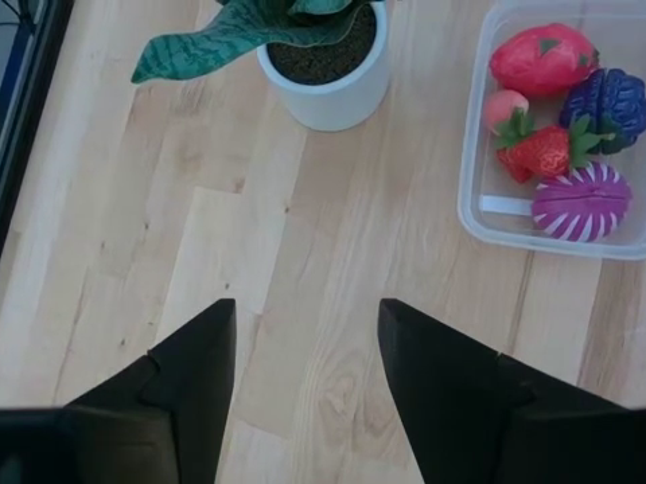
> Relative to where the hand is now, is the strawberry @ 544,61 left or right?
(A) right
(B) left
(A)
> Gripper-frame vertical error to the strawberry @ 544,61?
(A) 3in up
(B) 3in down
(A)
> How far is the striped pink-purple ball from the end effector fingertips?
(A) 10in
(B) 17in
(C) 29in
(A)
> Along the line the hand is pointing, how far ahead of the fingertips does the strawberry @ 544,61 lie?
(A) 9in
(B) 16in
(A)
